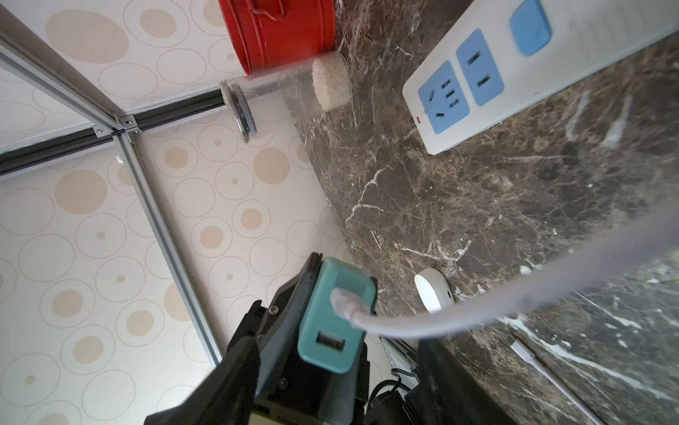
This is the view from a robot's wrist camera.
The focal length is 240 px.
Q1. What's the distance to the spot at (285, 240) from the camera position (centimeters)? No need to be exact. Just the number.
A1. 70

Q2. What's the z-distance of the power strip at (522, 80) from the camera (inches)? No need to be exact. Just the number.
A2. 5

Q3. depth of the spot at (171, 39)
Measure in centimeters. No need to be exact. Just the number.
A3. 49

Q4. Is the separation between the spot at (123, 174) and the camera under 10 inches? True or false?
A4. false

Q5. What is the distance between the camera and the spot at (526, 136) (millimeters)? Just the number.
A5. 152

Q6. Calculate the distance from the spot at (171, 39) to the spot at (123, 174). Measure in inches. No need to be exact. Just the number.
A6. 14

